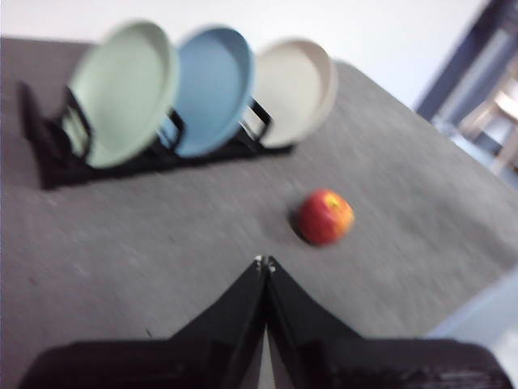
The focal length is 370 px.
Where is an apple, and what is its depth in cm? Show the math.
Pixel: (326, 216)
Edges: (305, 237), (343, 199)
Size in the image = sqrt((343 - 305)^2 + (237 - 199)^2) = 54 px
True size: about 7.5 cm
Depth = focal length * true size / size in the image = 370 * 7.5 / 54 = 51.4 cm
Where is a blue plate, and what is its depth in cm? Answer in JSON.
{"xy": [216, 57], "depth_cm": 53.8}
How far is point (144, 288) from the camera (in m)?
0.388
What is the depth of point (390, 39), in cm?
125.4
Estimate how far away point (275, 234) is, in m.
0.503
